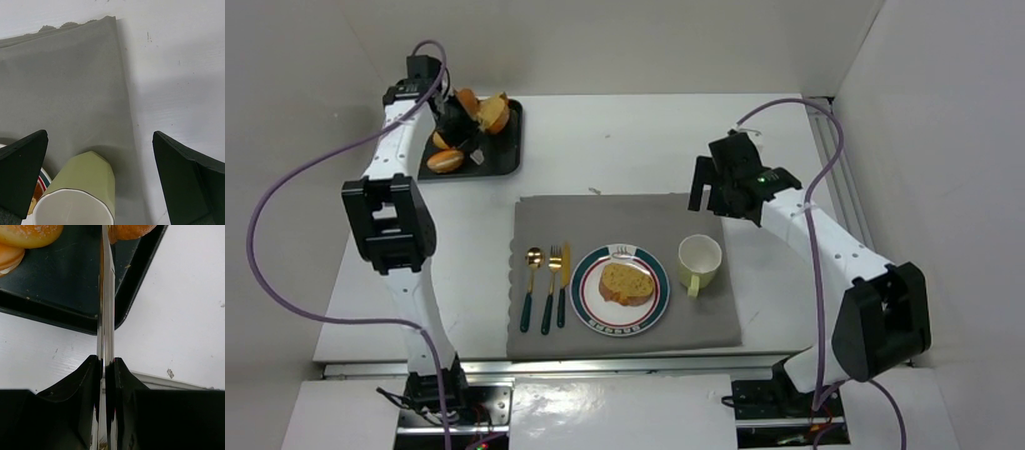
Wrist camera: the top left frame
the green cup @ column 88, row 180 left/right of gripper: left
